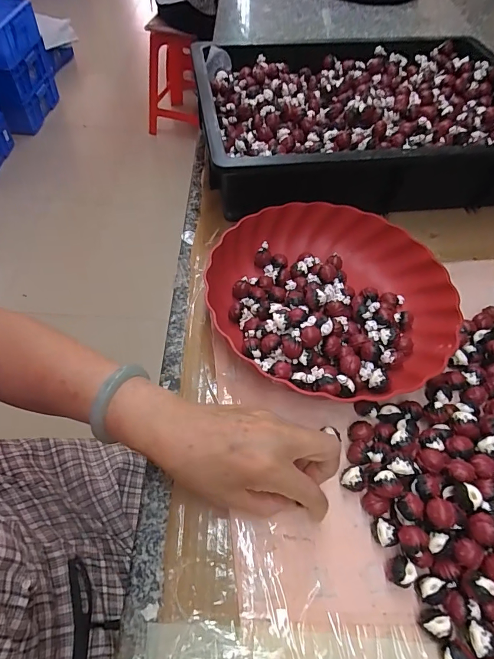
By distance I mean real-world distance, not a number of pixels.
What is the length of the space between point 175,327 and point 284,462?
0.684 ft

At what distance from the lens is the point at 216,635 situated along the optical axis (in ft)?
0.813

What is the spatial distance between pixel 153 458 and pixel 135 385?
5.9cm

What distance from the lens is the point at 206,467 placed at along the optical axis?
0.248 metres

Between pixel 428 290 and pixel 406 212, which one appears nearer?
pixel 428 290

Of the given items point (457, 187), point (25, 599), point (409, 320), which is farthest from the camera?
point (457, 187)

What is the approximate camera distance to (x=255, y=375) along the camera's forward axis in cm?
36.7

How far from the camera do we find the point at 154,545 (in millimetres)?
280

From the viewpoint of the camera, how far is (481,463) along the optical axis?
0.313 meters

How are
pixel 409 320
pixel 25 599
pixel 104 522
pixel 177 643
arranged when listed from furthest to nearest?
pixel 409 320 → pixel 104 522 → pixel 177 643 → pixel 25 599

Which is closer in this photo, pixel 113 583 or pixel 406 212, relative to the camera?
pixel 113 583

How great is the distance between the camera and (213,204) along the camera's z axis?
521 millimetres

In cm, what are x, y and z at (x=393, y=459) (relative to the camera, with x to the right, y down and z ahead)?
(11.5, 10.7, 30.9)

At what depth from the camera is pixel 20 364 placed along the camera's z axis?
29.0 cm

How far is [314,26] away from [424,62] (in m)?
0.480

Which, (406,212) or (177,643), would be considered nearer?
(177,643)

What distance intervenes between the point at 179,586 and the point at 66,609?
10.6cm

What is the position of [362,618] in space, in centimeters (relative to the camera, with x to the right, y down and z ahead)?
(8.0, 20.9, 26.4)

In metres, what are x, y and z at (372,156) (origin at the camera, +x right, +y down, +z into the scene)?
(0.134, -0.188, 0.446)

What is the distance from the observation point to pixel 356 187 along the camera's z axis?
1.563 ft

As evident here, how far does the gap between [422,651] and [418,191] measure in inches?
18.37

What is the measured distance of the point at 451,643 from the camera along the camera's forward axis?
252 mm

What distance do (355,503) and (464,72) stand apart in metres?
0.660
